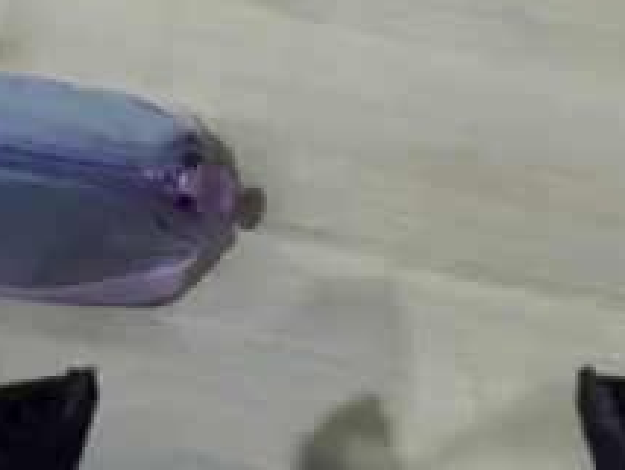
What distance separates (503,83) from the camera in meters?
0.440

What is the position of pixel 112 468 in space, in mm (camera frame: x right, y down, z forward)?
(-81, 96, 435)

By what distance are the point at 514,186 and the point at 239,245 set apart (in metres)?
0.114

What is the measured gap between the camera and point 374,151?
44.2cm

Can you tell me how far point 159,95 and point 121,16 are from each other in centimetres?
3.9

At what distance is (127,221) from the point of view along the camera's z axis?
1.247 ft

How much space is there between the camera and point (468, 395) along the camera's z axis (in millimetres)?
422

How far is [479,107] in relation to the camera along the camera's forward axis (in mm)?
440

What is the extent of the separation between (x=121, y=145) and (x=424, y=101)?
0.442 feet

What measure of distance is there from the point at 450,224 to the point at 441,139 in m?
0.035

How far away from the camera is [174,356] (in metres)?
0.439

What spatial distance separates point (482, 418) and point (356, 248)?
0.085 m

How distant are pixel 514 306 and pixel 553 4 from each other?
125 mm

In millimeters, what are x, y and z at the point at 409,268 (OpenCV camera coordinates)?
(39, 14, 433)

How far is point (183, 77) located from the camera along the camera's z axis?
1.497ft

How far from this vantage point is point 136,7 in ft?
1.520

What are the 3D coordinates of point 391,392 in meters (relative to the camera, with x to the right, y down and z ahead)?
(0.032, 0.063, 0.426)

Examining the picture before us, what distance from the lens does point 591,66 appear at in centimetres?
43.7
